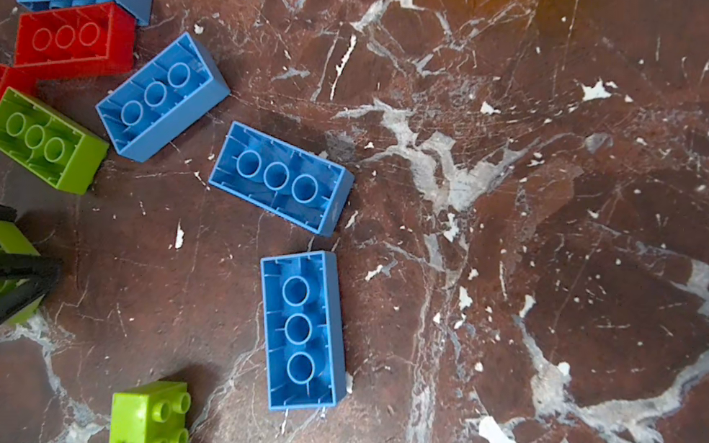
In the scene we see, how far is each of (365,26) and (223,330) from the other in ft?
0.553

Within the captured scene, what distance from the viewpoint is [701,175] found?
21.1 cm

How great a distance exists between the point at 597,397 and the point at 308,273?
0.138 m

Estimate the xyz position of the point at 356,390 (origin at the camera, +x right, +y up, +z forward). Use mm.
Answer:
(1, -76, 239)

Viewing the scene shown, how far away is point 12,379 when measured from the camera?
288mm

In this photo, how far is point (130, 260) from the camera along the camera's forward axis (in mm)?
278

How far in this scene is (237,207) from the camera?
0.870ft

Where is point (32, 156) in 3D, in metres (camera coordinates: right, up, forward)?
(-0.182, 0.035, 0.281)

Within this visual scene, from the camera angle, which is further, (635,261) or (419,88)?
(419,88)

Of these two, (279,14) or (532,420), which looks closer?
(532,420)

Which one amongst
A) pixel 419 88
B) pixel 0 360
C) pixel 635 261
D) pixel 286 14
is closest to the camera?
pixel 635 261

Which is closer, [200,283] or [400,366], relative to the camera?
[400,366]

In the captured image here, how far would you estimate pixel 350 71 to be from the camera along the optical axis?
0.845 feet

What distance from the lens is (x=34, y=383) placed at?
11.17 inches

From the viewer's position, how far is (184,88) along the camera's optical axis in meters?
0.259

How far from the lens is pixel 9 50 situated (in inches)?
12.53

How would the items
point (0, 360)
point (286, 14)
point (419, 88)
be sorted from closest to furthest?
point (419, 88) → point (286, 14) → point (0, 360)

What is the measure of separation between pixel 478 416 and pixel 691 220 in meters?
0.125

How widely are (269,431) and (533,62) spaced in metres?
0.214

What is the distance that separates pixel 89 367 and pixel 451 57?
25.0cm

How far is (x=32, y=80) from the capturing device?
0.982 ft

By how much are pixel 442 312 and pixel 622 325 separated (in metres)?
0.079

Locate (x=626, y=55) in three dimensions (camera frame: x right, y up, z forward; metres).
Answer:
(0.129, 0.073, 0.224)
